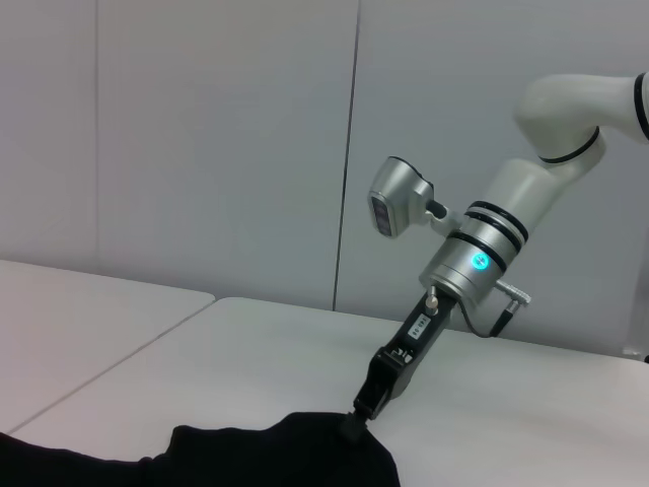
### What is the distance between the camera and pixel [552, 15]? Answer in a sentence.
Judging by eye, pixel [552, 15] is 30.1 in from the camera.

### Distance from pixel [174, 31] to pixel [388, 419]? Answer in a sentence.
From pixel [388, 419] to pixel [174, 31] it is 23.9 in.

### Give me the depth of pixel [388, 419]. Answer in a sentence.
The camera is separated from pixel [388, 419] by 23.1 in.

### Distance of pixel [622, 350] from the lens? Answer in a sentence.
The estimated depth of pixel [622, 350] from the camera is 32.4 in.

### Please tell me the depth of pixel [174, 31] as seen from the camera. Answer in a sentence.
The camera sees pixel [174, 31] at a depth of 34.3 in.

### Give the depth of pixel [191, 362] relative to the camera. Answer in a sentence.
The distance between the lens and pixel [191, 362] is 26.6 in.

### How far would I have to move to get from pixel [552, 15] to pixel [442, 401] in a straight line? Answer in a sentence.
Going straight from pixel [552, 15] to pixel [442, 401] covers 19.2 in.

